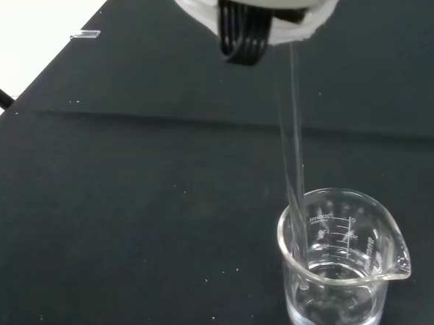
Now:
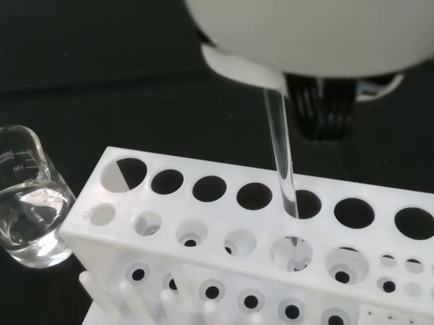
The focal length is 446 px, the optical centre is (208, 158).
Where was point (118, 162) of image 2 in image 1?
out of view
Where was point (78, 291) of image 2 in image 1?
out of view
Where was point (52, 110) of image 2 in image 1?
[313, 155]
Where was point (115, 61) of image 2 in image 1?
[382, 111]
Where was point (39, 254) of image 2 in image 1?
out of view
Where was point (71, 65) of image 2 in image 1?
[329, 107]
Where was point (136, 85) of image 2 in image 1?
[414, 145]
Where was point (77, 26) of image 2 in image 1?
[331, 64]
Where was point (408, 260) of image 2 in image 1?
out of view
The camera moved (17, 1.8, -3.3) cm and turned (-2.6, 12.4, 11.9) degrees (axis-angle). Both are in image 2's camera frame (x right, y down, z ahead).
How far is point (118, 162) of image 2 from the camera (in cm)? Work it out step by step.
Same point in image 1: out of view, so can't triangulate
Estimated depth ≈ 31.1 cm
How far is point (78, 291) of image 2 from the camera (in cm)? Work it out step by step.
Same point in image 1: out of view, so can't triangulate
Estimated depth ≈ 34.5 cm
